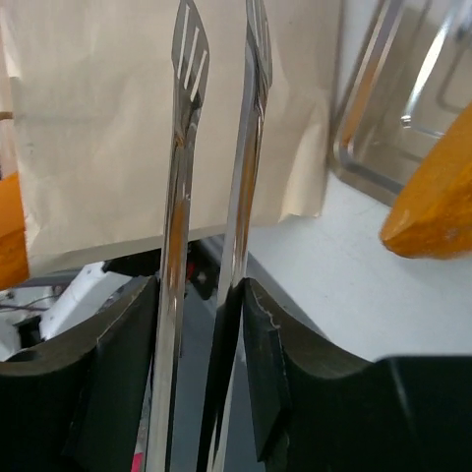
**Robot, is the bag @ [82, 68] under 40 centimetres from your finger tips?**
yep

**The distance from the gripper fingertips to the silver tray @ [431, 53] is what in cm? No need to be exact. Don't use digits.**
twenty-nine centimetres

